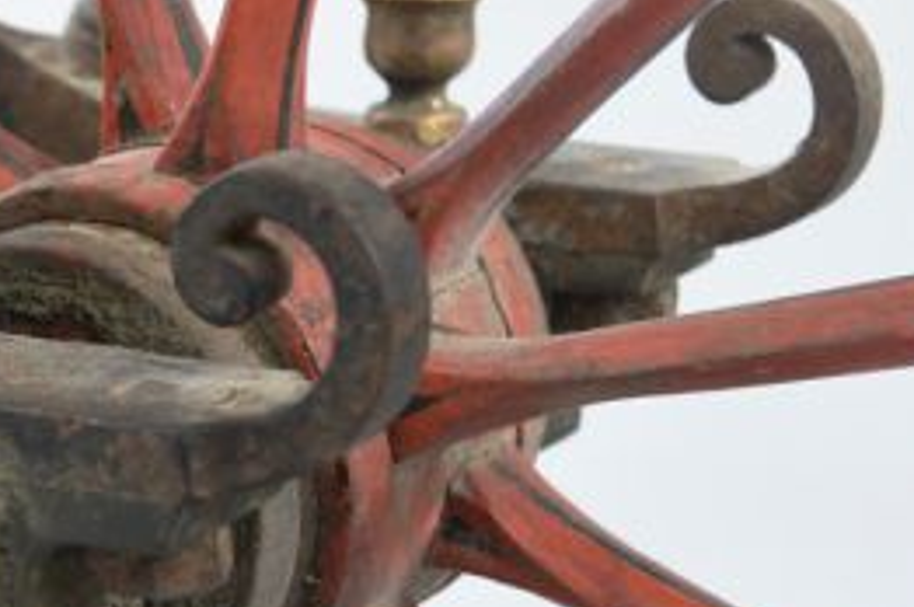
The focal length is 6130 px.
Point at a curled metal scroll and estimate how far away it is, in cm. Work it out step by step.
Pixel: (350, 270)
Edge pixels: (238, 169), (399, 409)
Size in the image = √((399 - 238)² + (409 - 169)²) = 289 px
True size ≈ 4.2 cm
Depth = focal length × true size / size in the image = 6130 × 4.2 / 289 = 89.1 cm
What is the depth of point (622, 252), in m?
1.090
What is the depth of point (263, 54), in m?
0.995
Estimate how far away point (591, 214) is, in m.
1.090
